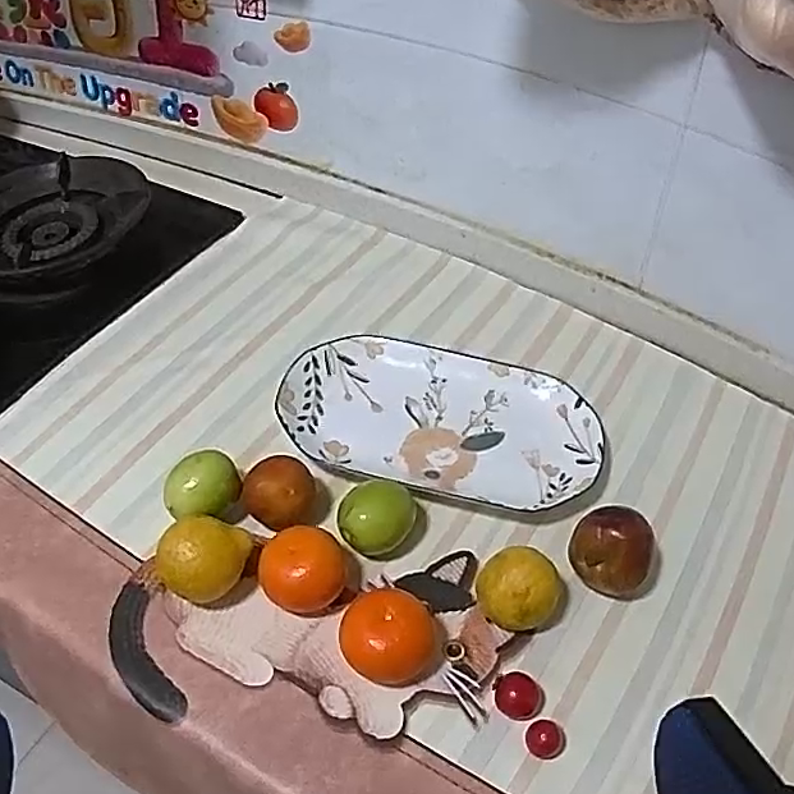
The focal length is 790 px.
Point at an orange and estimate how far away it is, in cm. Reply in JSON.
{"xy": [390, 634], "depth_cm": 51.0}
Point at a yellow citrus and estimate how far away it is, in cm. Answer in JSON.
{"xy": [518, 586], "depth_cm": 52.8}
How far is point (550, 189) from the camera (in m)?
0.72
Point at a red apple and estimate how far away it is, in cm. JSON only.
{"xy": [611, 551], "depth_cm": 53.9}
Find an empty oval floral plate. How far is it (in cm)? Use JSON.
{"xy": [439, 423], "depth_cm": 67.5}
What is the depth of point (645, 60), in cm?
56.4
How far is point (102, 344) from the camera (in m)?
0.75
